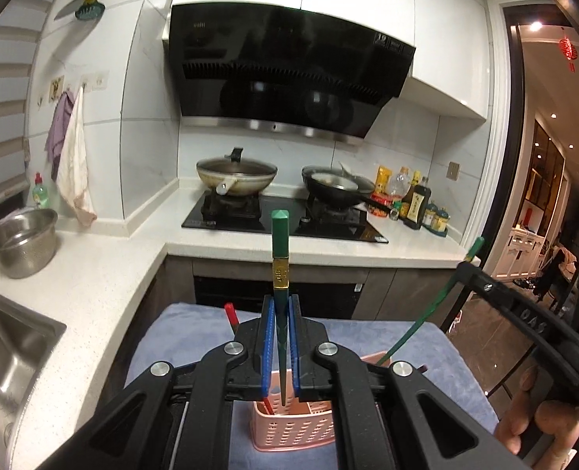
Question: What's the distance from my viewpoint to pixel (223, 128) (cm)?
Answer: 106.0 cm, roughly.

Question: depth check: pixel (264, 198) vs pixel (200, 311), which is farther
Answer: I'd go with pixel (264, 198).

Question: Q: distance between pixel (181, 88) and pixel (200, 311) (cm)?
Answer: Roughly 88.9 cm.

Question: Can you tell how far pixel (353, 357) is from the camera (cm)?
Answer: Somewhere near 7.1 cm.

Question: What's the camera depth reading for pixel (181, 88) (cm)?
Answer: It's roughly 80.6 cm from the lens.

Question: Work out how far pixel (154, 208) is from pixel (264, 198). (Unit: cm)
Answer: They're about 50.4 cm apart.

